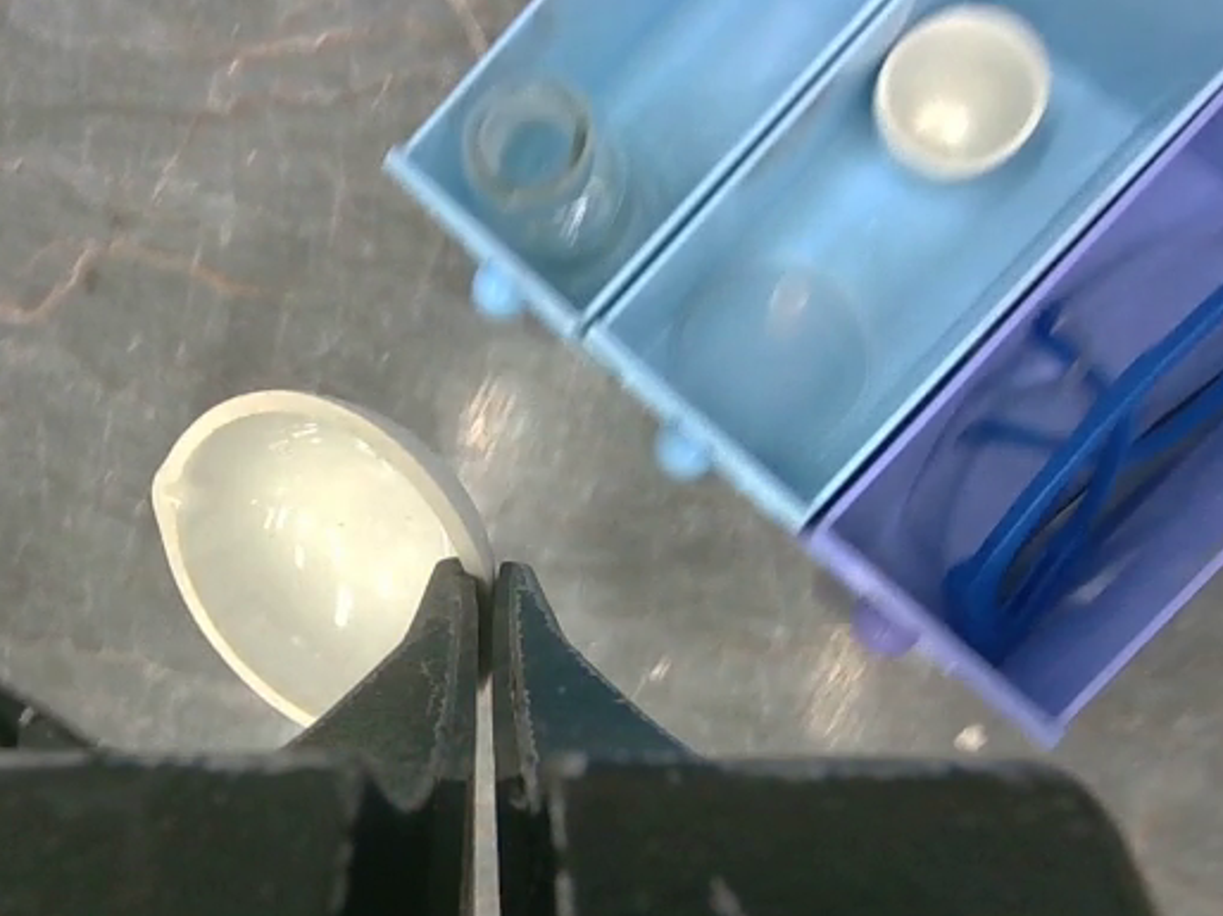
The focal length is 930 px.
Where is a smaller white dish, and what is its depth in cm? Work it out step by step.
Pixel: (964, 84)
Edge pixels: (906, 35), (1019, 148)
Size in pixels = √((1019 − 906)² + (148 − 35)²) = 160 px
Actual size ≈ 4.5 cm
Depth = focal length × actual size / size in pixels = 930 × 4.5 / 160 = 26.2 cm
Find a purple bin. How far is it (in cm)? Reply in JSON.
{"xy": [1186, 227], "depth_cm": 28.0}
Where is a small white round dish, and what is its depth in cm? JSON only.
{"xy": [308, 517], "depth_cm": 16.0}
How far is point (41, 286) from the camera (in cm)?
36.8
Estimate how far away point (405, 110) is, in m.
0.339
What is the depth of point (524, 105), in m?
0.247
